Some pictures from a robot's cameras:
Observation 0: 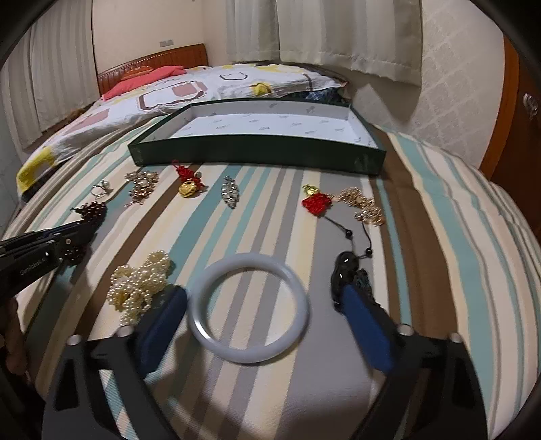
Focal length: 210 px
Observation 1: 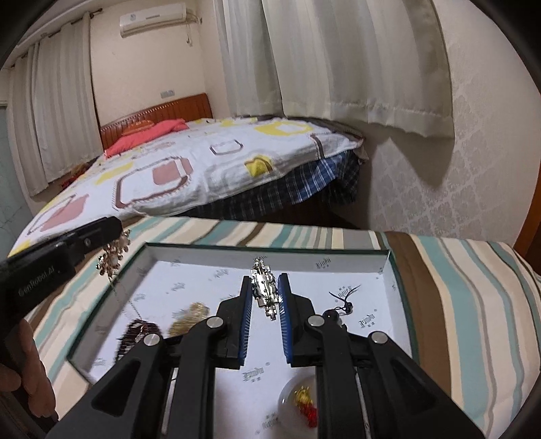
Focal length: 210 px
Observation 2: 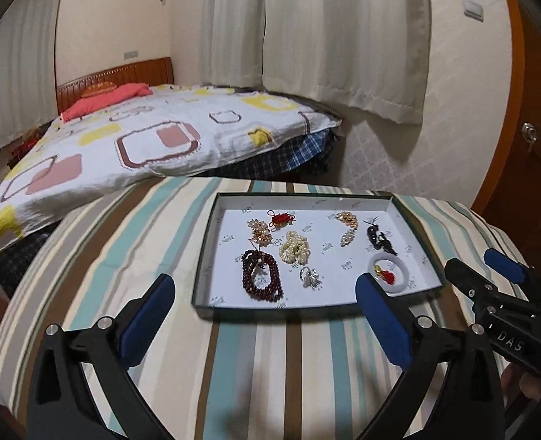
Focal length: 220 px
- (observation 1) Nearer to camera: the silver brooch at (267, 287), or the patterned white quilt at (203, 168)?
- the silver brooch
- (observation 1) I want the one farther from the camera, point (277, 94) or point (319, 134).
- point (277, 94)
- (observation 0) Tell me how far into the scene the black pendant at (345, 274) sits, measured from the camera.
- approx. 12 centimeters
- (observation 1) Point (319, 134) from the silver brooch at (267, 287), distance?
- approx. 72 centimeters
